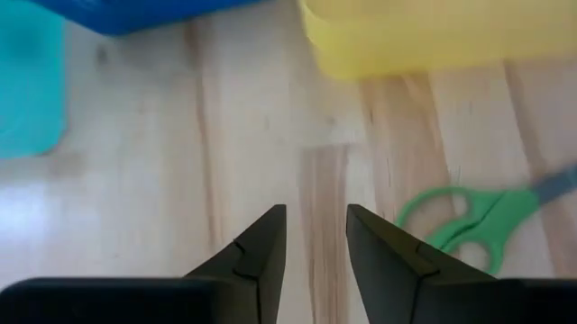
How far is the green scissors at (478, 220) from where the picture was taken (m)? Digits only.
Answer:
0.163
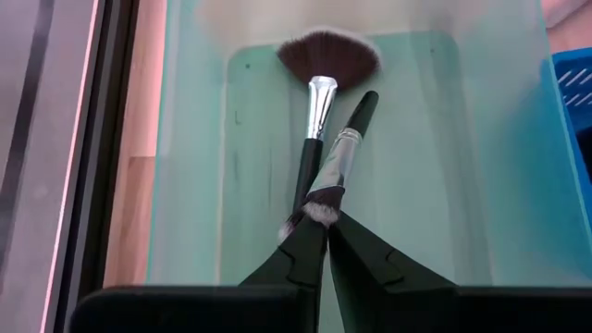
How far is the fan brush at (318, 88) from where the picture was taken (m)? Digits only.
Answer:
0.202
